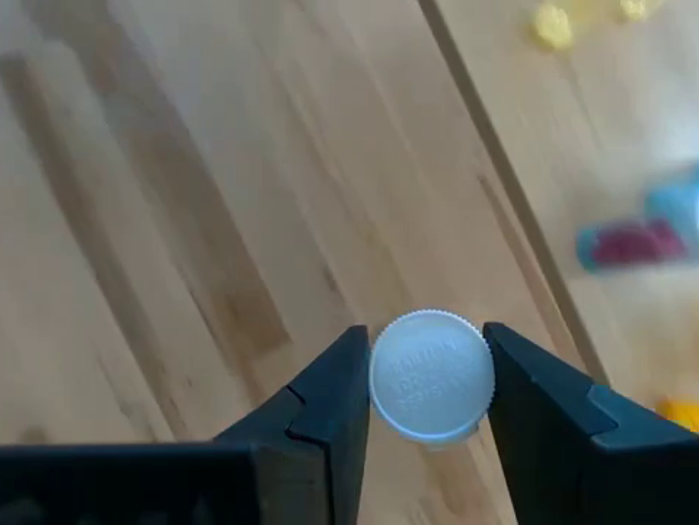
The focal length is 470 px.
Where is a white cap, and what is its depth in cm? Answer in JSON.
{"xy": [431, 374], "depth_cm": 9.4}
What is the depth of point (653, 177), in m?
0.227
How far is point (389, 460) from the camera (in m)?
0.321
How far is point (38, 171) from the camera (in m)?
0.275
